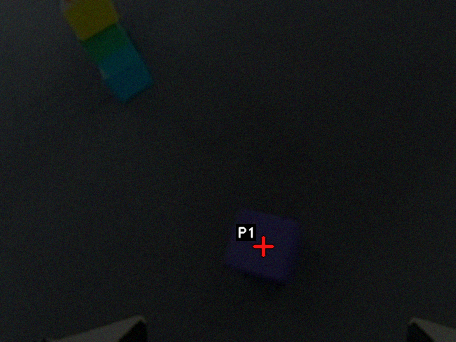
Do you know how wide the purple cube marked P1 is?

3.5 centimeters.

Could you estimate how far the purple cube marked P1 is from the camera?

17.3 centimeters.

